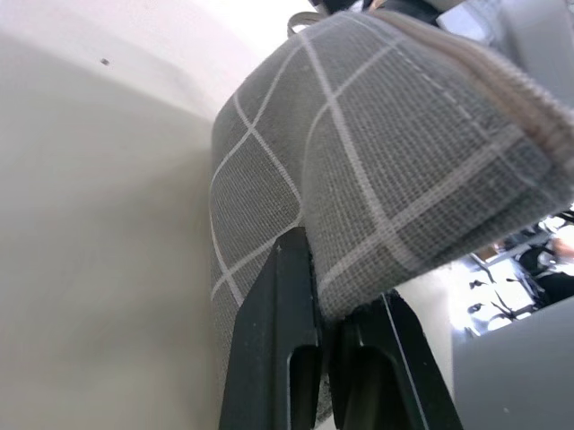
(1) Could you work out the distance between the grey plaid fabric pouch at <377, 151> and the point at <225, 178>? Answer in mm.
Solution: It comes to 75 millimeters.
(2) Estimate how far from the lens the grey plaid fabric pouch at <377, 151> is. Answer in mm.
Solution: 66 millimeters from the camera.
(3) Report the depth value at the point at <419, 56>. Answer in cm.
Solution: 7.2 centimeters, roughly.
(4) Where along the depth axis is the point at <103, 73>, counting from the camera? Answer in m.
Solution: 0.163 meters.
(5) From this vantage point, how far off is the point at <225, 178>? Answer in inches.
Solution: Close to 5.1 inches.
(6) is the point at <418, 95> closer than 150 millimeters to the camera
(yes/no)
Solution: yes
